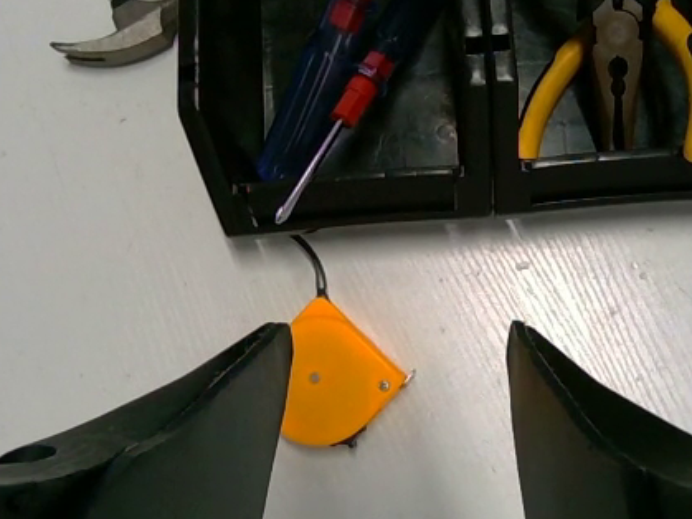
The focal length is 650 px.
If I poke the pliers at (621,20) on its right side, will it slide toward the centre of the photo?
Answer:
Yes
If the picture were reflected across its vertical centre line, is the tape measure at (334,376) then to the right or left of the pliers at (621,20)?
Answer:
Right
